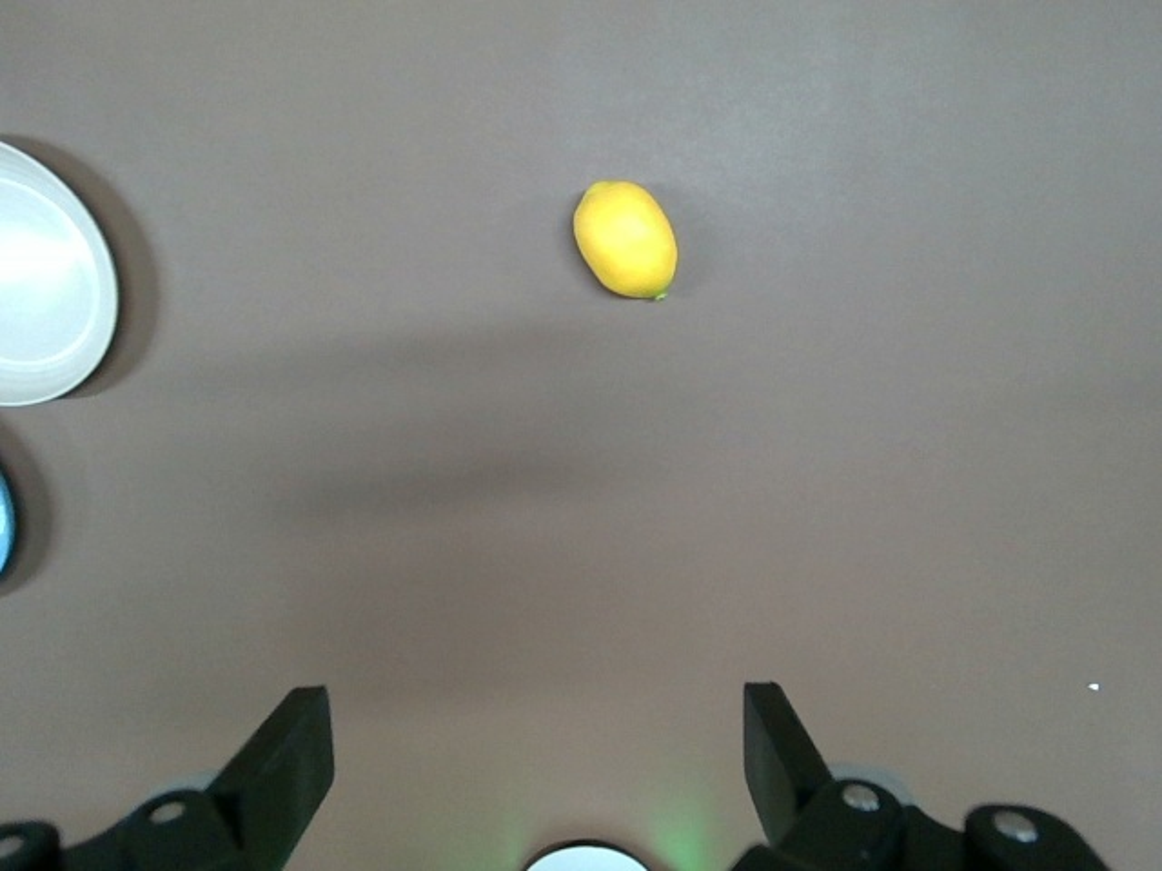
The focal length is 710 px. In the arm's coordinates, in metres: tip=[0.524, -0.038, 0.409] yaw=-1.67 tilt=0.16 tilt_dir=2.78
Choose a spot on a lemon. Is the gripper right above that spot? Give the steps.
Lemon: at (623, 231)
Going straight down, the gripper lands at: (586, 378)
Gap right in the picture ≈ 0.028 m
Gap up in the picture ≈ 0.110 m
Picture right, in the arm's axes = (cos(yaw), sin(yaw)) = (cos(-1.67), sin(-1.67)) = (-0.099, -0.995)
Picture up, in the arm's axes = (-sin(yaw), cos(yaw)) = (0.995, -0.099)
Move = gap right × picture right + gap up × picture up = 0.028 × (-0.099, -0.995) + 0.110 × (0.995, -0.099) = (0.107, -0.039) m
Goal = tip + move = (0.524, -0.038) + (0.107, -0.039) = (0.631, -0.077) m
Length of the move = √(0.107² + (-0.039)²) = 0.114 m
Lined up (within 0.02 m)? 0.114 ≥ 0.02, so no
